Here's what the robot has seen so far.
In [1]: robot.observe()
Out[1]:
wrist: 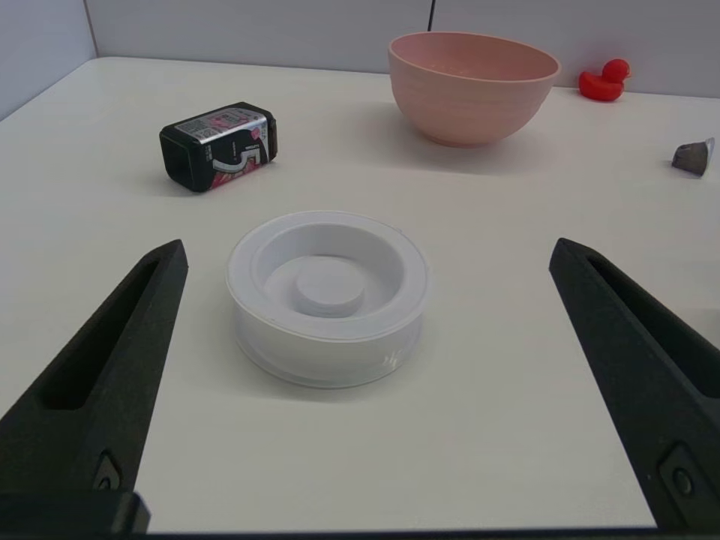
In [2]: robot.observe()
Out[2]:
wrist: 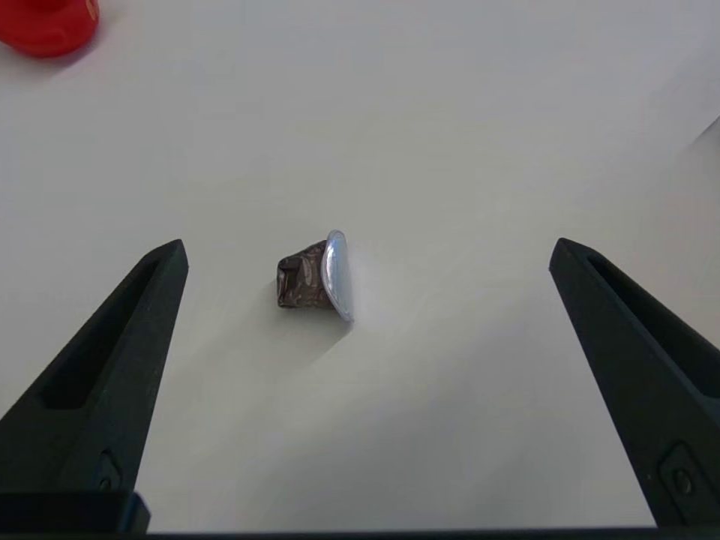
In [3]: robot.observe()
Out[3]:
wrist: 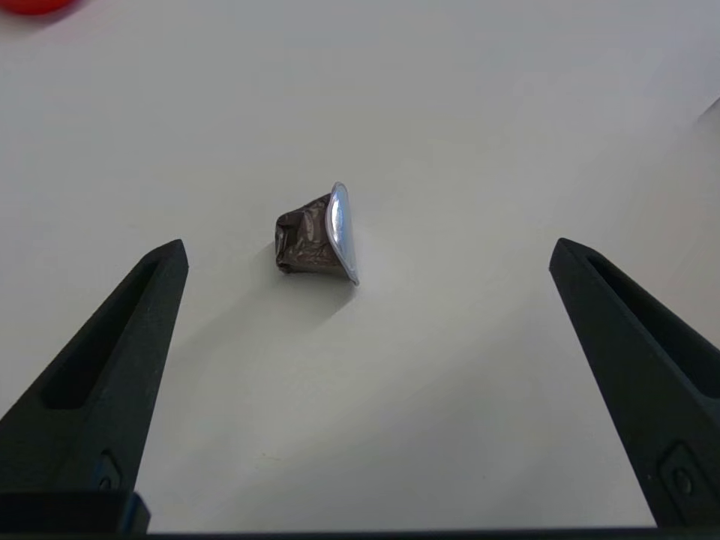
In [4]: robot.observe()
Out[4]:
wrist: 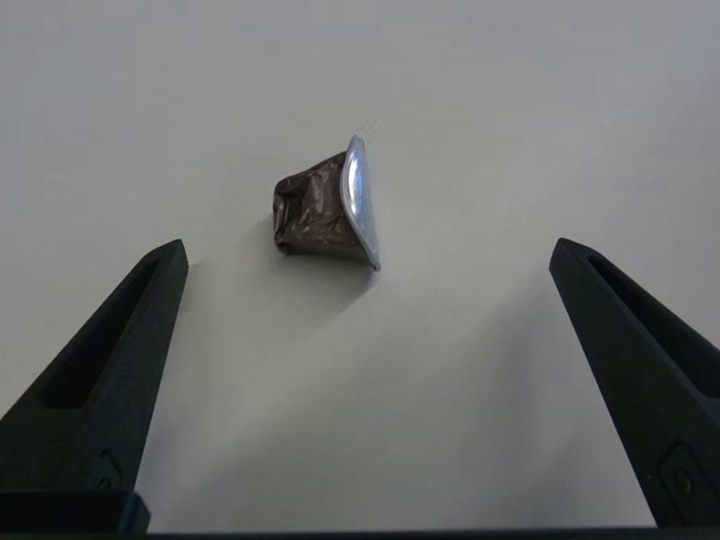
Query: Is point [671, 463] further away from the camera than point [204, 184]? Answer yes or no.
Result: No.
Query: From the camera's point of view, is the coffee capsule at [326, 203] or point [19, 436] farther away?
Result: The coffee capsule at [326, 203].
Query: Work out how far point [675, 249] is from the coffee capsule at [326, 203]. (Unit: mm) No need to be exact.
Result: 114 mm.
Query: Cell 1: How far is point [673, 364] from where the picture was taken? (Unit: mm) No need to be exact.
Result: 81 mm.
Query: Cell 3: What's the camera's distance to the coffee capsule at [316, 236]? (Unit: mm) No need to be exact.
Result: 168 mm.
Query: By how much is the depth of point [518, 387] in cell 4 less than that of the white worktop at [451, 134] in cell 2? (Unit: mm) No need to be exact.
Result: 94 mm.
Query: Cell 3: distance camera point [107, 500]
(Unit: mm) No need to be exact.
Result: 59 mm.
